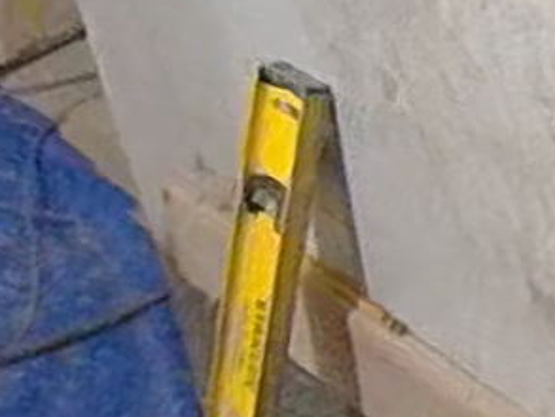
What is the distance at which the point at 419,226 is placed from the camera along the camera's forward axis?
784 mm

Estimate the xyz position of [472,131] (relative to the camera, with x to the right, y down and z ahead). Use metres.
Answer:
(0.109, -0.043, 0.683)

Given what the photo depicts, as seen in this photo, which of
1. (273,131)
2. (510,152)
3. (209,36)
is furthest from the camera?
(209,36)

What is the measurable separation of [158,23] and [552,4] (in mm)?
431

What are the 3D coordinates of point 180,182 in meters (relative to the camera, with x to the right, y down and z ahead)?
(-0.078, -0.021, 1.035)

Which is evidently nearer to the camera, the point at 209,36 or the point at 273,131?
the point at 273,131

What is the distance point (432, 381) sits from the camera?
0.827 metres

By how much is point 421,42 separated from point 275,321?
25.3 centimetres

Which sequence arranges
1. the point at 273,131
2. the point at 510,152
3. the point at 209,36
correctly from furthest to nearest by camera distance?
the point at 209,36
the point at 273,131
the point at 510,152

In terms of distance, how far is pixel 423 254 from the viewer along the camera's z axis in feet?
2.611

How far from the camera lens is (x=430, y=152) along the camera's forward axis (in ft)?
2.378

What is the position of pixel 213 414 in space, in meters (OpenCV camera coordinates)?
(-0.045, 0.148, 0.911)

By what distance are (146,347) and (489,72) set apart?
886mm

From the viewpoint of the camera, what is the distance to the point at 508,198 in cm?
68.4

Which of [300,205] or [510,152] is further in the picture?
[300,205]

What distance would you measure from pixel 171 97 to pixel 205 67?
2.28 inches

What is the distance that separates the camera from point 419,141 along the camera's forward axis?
0.727m

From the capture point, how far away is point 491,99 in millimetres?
653

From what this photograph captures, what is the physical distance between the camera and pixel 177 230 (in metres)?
1.068

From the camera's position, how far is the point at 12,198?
1784 millimetres

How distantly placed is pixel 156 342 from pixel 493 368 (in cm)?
73.3

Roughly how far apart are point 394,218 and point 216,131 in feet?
0.735

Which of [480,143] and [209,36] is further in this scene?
[209,36]
